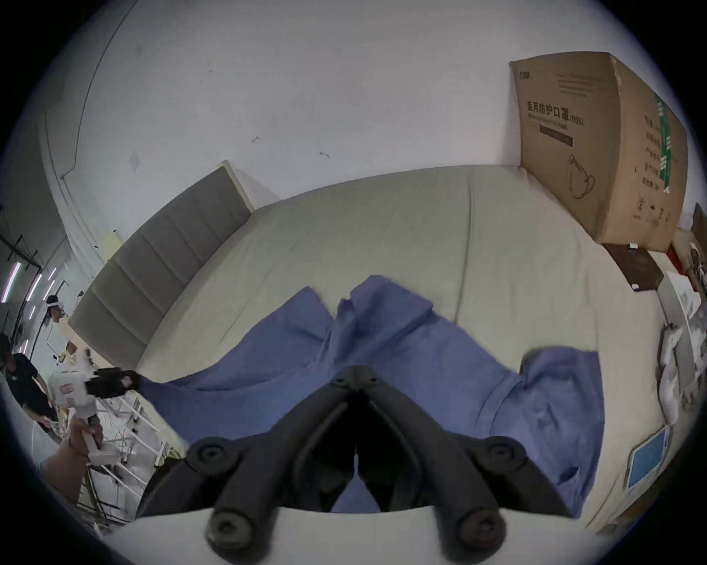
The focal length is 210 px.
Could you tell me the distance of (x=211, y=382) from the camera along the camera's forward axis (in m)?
0.334

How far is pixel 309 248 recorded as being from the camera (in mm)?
586

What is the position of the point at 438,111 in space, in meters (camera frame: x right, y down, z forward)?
(0.352, -0.706, 0.623)

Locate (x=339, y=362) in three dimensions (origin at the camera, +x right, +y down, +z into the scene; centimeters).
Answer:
(-2.1, 12.0, 30.0)

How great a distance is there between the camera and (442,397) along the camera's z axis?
8.81 inches

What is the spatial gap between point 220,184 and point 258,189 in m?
0.238

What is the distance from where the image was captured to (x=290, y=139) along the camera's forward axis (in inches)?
33.22

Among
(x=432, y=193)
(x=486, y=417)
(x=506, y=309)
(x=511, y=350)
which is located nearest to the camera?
(x=486, y=417)

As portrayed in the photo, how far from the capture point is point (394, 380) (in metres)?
0.259

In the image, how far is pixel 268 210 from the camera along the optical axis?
1.040 meters

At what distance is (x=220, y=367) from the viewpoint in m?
0.362

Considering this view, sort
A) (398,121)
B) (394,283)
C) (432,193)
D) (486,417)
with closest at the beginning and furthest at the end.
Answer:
(486,417) < (394,283) < (432,193) < (398,121)

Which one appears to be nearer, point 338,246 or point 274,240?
point 338,246

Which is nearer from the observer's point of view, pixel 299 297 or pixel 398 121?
pixel 299 297

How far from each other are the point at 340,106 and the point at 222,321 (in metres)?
0.943

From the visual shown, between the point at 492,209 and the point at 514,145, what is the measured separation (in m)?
0.546

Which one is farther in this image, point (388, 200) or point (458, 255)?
point (388, 200)

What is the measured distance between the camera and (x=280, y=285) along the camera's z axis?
0.502m

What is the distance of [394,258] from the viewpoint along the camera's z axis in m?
0.444

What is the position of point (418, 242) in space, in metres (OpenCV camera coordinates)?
(0.148, -0.093, 0.459)

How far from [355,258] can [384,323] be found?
0.207m

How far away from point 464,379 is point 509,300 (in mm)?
163

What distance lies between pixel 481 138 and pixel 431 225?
0.615 meters
